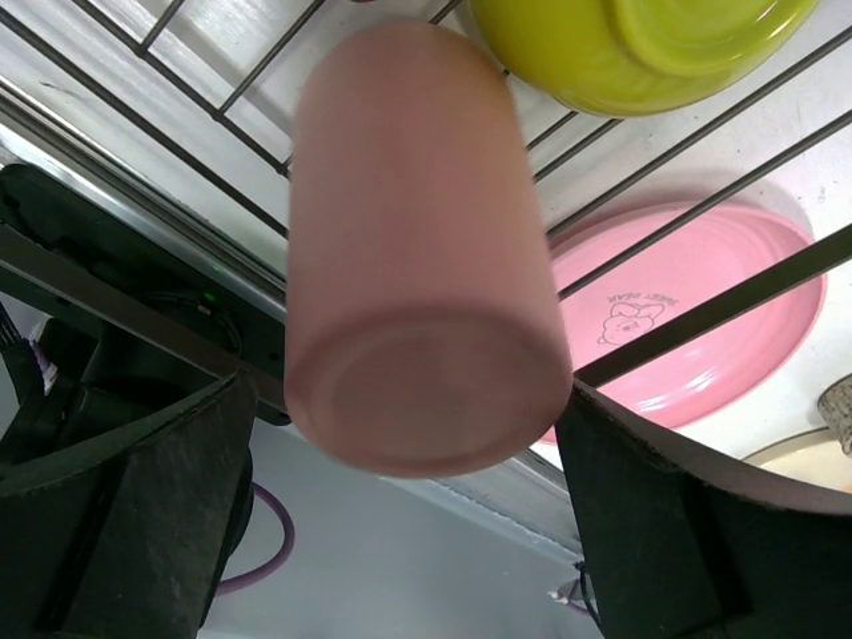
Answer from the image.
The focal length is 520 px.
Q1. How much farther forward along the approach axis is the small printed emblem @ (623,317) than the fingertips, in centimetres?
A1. roughly 12.2 centimetres

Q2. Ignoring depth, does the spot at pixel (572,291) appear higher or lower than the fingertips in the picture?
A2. higher

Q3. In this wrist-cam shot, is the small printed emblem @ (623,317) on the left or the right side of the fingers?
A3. right

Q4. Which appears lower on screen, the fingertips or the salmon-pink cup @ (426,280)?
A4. the fingertips

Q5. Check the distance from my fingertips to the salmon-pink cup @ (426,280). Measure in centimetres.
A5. roughly 5.6 centimetres

